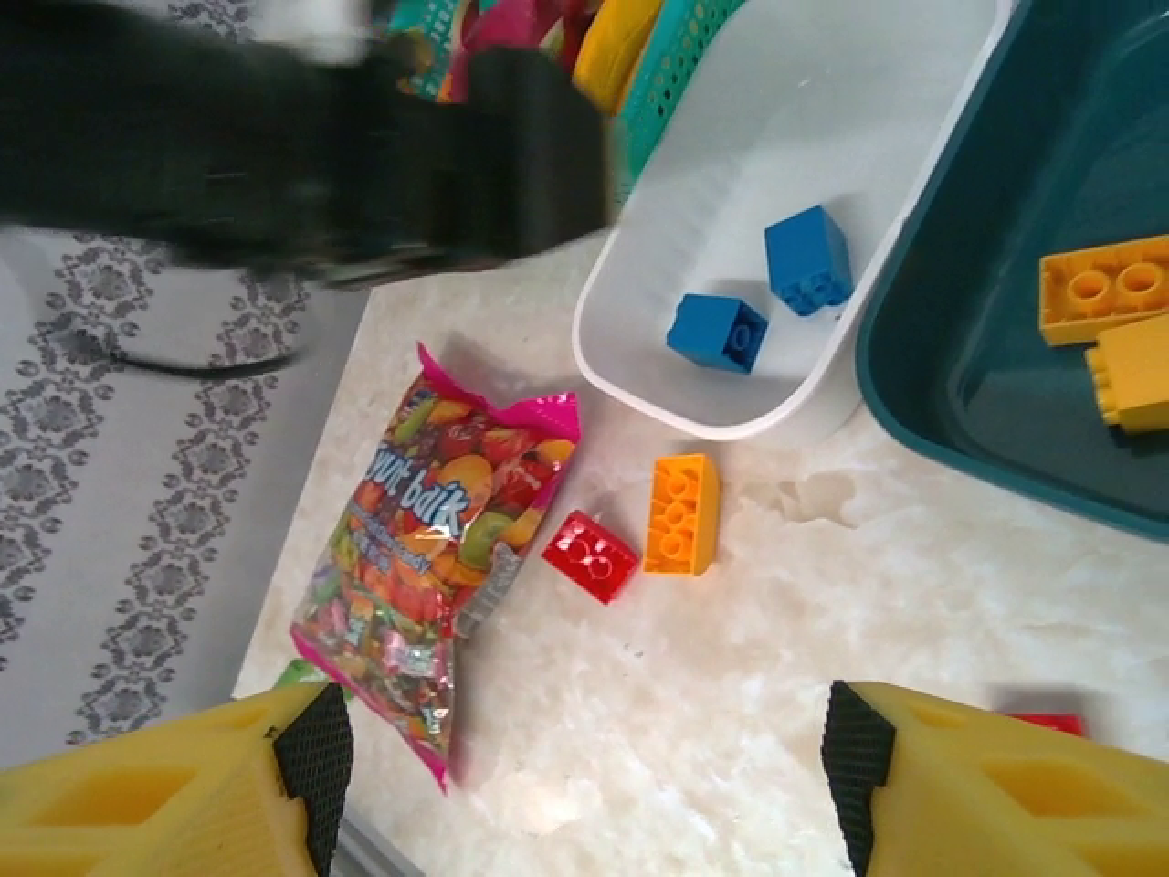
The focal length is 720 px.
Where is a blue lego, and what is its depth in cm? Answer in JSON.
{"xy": [810, 274], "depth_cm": 35.1}
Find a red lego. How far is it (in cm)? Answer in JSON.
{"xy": [587, 552], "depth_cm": 40.9}
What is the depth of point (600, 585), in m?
0.408
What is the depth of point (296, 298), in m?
0.729
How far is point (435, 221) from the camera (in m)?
0.193
